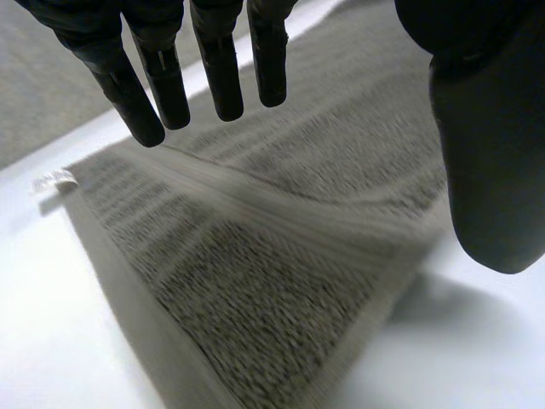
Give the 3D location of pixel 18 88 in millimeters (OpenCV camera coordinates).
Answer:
(-447, -209, 581)

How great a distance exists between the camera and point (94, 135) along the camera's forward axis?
54.2cm

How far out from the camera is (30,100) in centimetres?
59.5

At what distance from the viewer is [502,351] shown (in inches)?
4.75

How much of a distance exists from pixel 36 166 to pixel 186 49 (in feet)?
1.398

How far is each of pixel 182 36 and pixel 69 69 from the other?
25.3cm

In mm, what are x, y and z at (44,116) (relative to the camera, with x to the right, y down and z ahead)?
(-424, -169, 614)

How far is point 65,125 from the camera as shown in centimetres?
63.9

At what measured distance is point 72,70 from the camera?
628 millimetres

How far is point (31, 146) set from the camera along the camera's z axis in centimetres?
61.0

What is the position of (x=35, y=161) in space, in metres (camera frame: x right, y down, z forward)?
(-0.394, -0.076, 0.549)

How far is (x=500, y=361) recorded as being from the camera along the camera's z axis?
11.9cm

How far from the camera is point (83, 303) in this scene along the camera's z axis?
200 millimetres

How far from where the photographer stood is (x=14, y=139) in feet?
1.945

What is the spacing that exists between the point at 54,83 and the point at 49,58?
42 millimetres
